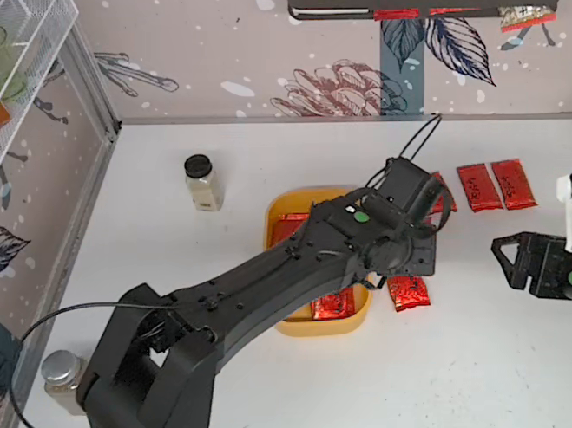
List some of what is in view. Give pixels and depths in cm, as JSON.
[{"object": "black cap spice jar", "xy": [205, 187], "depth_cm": 104.2}]
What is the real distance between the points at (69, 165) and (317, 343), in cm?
60.6
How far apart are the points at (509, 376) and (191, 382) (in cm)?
57.4
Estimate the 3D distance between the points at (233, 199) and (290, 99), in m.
0.250
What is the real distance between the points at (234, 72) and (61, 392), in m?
0.623
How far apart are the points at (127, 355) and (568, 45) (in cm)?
96.7
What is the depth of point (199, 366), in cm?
44.8
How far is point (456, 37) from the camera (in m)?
1.166
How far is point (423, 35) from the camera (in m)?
1.155
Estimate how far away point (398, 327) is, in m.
0.953
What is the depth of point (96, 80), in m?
1.192
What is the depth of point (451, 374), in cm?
90.4
